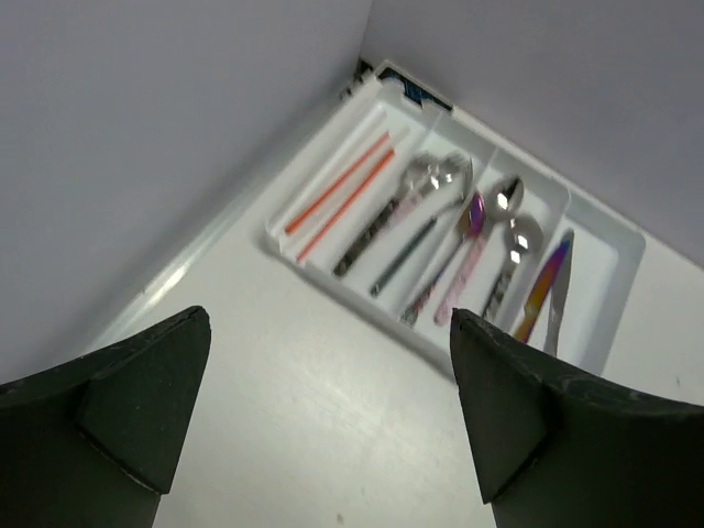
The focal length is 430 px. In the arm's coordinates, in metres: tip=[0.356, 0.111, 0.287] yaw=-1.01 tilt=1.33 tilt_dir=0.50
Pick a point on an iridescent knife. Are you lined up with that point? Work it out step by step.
Iridescent knife: pixel (545, 281)
Spot straight below the gripper: (271, 411)
Gap right in the image ≈ 0.299 m
Gap up in the image ≈ 0.150 m
Image right, in the arm's axes = (cos(yaw), sin(yaw)) = (cos(-1.01), sin(-1.01)) = (0.532, -0.847)
Image up, in the arm's axes = (-sin(yaw), cos(yaw)) = (0.847, 0.532)
Move = gap right × image right + gap up × image up = 0.299 × (0.532, -0.847) + 0.150 × (0.847, 0.532) = (0.286, -0.173) m
New position = tip + move = (0.356, 0.111) + (0.286, -0.173) = (0.642, -0.062) m
Length of the move = √(0.286² + (-0.173)²) = 0.334 m
Lined up (within 0.02 m)? 0.334 ≥ 0.02, so no
